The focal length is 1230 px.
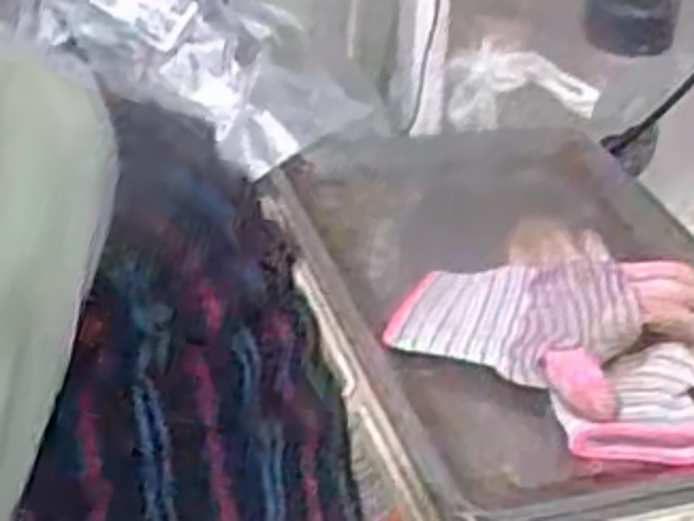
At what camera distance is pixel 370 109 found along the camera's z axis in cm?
83.7

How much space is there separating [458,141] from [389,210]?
0.098 metres

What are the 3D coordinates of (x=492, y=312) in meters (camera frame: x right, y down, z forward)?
(0.078, 0.028, 0.661)

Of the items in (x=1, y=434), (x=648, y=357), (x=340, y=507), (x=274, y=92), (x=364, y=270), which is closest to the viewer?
(x=1, y=434)

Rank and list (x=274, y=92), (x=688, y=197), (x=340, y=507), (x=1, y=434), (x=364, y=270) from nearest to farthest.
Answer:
1. (x=1, y=434)
2. (x=340, y=507)
3. (x=364, y=270)
4. (x=274, y=92)
5. (x=688, y=197)

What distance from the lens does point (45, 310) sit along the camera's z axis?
0.241 m

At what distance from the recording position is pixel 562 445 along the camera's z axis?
0.612m

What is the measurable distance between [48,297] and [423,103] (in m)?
0.598

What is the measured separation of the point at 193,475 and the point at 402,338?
39.1cm

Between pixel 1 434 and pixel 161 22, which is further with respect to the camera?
pixel 161 22

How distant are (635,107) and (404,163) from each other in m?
0.167

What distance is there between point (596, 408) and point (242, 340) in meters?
0.355

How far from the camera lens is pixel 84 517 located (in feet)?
0.837

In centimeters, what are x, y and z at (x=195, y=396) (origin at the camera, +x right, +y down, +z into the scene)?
(-3.2, 2.9, 26.3)

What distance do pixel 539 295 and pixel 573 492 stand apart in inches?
4.98

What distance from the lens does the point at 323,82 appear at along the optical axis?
0.811 m

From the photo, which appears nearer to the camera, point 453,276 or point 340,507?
point 340,507

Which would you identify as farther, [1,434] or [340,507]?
[340,507]

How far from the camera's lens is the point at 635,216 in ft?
2.547

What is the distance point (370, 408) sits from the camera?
63.1 centimetres

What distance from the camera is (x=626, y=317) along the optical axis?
0.621m

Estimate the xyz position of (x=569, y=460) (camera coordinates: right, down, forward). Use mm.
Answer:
(110, 99, 607)

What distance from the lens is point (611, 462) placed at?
0.601 meters
